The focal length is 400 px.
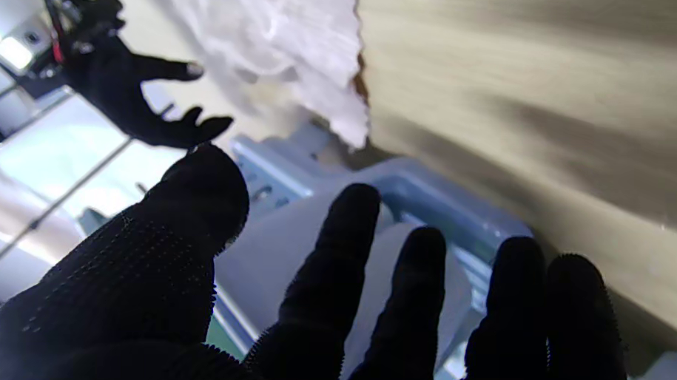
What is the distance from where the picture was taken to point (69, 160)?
2578 mm

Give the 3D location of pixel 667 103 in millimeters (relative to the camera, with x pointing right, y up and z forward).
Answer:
(109, 29, 125)

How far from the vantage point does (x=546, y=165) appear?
0.616ft

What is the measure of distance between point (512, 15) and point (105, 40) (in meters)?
0.404

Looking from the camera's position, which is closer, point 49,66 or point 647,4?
point 647,4

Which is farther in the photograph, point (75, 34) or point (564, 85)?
point (75, 34)

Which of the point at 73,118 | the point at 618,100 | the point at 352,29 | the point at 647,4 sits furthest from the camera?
the point at 73,118

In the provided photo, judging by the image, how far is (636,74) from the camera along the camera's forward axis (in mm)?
127

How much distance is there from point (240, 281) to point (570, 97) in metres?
0.160

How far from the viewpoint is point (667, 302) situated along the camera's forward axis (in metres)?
0.189

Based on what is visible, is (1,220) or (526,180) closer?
(526,180)

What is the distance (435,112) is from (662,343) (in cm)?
18.2

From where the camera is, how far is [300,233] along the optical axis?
21.0cm

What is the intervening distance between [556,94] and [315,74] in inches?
7.08

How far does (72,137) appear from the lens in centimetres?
253.6

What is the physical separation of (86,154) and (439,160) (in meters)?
2.847

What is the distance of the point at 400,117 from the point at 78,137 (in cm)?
280.8

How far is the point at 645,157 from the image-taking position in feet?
0.473

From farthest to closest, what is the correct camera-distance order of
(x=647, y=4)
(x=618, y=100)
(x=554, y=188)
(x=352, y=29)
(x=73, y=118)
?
(x=73, y=118) > (x=352, y=29) > (x=554, y=188) > (x=618, y=100) > (x=647, y=4)

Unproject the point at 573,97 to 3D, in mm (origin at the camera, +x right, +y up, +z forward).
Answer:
(92, 36, 151)

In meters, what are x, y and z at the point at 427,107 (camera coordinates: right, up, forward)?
(0.051, 0.047, 0.227)

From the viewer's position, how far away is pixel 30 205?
102.57 inches

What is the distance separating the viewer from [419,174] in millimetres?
273
